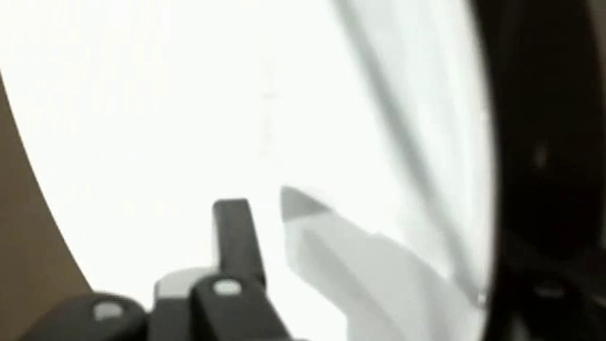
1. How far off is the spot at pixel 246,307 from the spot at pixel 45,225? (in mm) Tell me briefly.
I get 250 millimetres.
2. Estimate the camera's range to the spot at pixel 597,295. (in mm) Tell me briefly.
Depth: 155 millimetres.
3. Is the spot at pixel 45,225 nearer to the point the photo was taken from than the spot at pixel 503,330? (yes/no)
no
